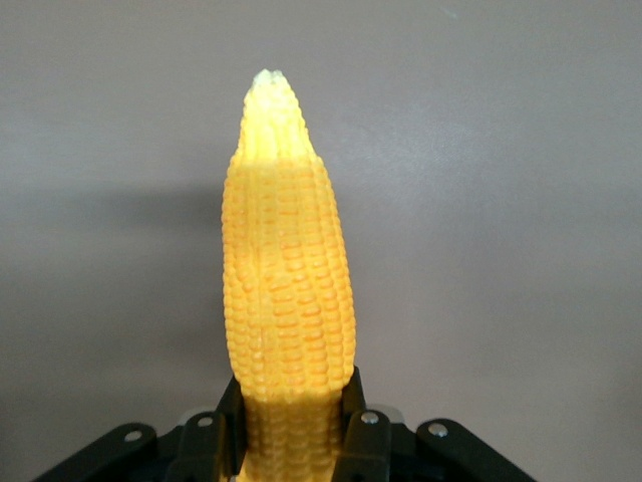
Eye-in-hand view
how far away is pixel <298, 271> from the camera in this shot
Measure in inches. approximately 4.9 inches
Depth estimate for the yellow corn seen at <285, 271>, please. Measure in inches. approximately 4.9 inches
How much farther from the viewer is pixel <552, 401> than pixel <317, 20> (inches)? approximately 1.9 inches
